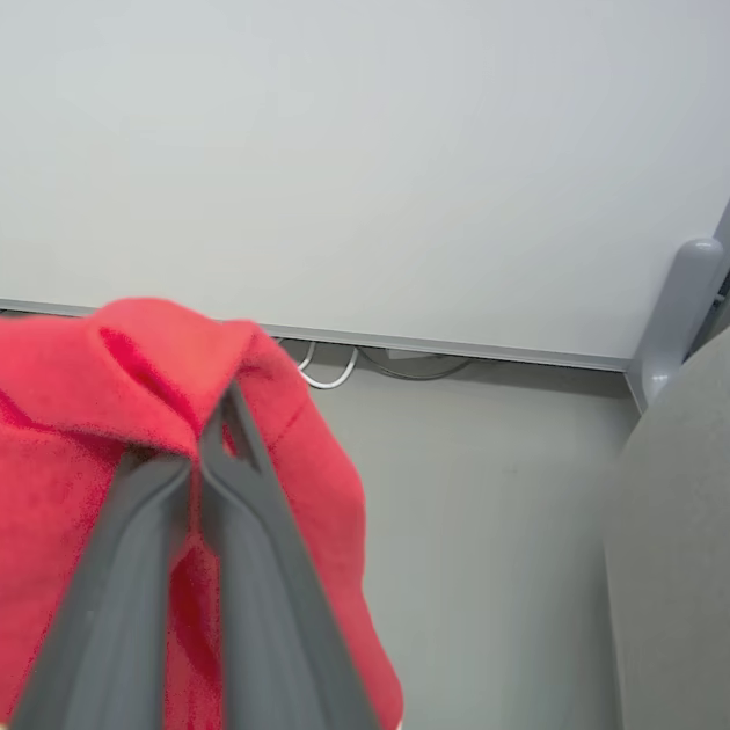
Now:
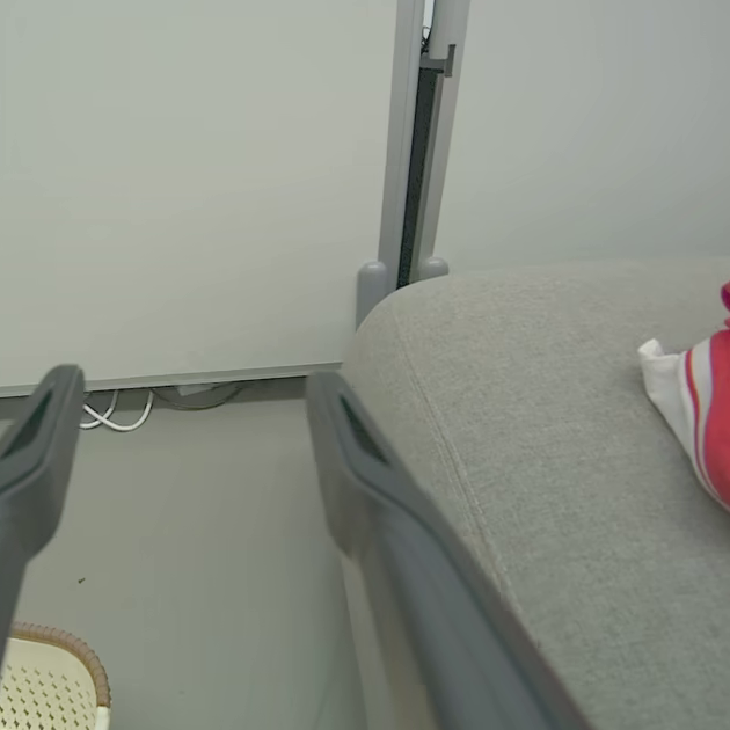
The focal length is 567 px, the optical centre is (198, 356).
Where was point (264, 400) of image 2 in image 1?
[492, 382]
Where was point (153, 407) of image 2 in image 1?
[356, 366]
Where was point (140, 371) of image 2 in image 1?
[352, 325]
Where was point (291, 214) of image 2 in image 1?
[604, 161]
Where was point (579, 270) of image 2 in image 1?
out of view
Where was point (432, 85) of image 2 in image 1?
out of view
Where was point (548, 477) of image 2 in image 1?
out of view
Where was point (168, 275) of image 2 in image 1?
[415, 219]
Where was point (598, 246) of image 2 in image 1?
out of view
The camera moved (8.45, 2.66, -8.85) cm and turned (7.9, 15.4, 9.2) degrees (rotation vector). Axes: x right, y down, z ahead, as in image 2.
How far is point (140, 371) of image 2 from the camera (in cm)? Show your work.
In image 1: (352, 325)
Lens distortion: small
Corrected for the turn = (352, 325) rotated by (-7.9, -15.4, -9.2) degrees = (196, 392)
Parallax in x = 196 - 140 = 56 px
Pixels from centre = 196 - 198 = -2 px
Depth = (focal length · move right - pixels from centre · move ahead) / parallax = (567 · 8.45 - (-2) · (-8.85)) / 56 = (4791.15 - 17.7) / 56 = 4773.45 / 56 = 85.2 cm
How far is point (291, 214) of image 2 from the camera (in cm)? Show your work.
In image 1: (604, 161)
Lens distortion: too large to triangulate
Depth by eye ≈ 72.0 cm
